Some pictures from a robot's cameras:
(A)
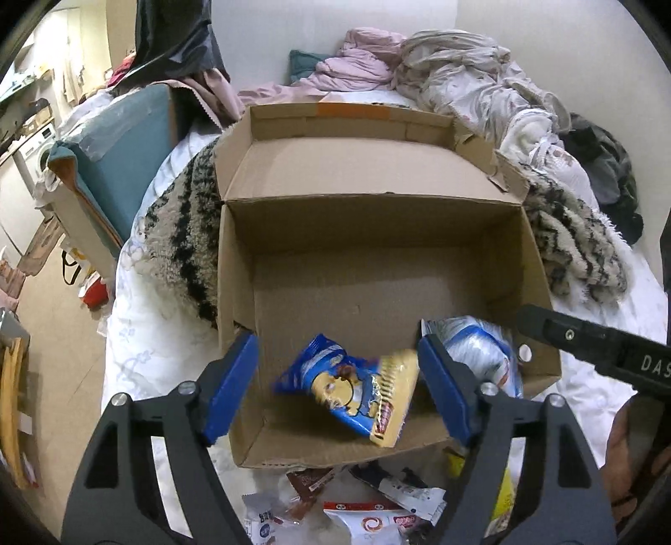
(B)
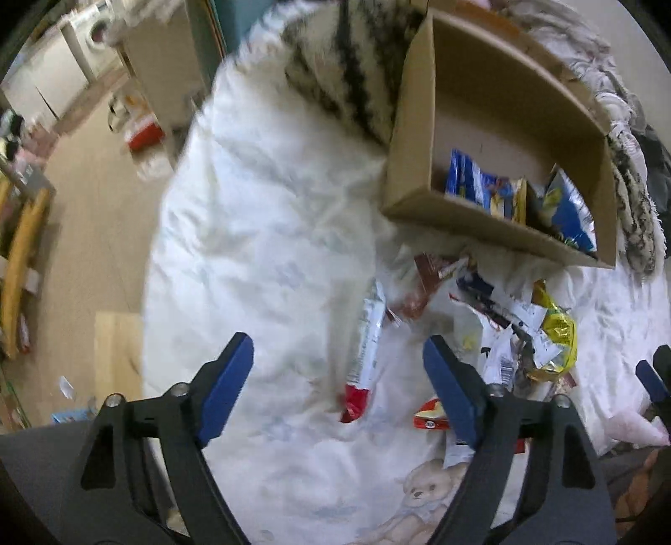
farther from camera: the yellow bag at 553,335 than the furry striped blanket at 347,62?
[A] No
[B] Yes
A
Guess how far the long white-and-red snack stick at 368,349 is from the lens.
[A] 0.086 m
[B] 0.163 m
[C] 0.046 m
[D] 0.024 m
B
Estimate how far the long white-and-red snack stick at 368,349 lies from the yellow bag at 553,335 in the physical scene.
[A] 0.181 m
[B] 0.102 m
A
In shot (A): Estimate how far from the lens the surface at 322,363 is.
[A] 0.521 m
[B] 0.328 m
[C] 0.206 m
C
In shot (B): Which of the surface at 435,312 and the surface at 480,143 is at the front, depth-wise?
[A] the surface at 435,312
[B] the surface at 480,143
A
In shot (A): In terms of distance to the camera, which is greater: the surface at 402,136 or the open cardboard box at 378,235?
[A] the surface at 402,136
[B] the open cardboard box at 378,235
A
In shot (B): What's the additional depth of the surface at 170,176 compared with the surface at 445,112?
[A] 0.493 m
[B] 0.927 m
A
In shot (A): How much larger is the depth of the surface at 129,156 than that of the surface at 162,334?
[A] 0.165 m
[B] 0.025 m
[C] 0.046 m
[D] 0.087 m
D
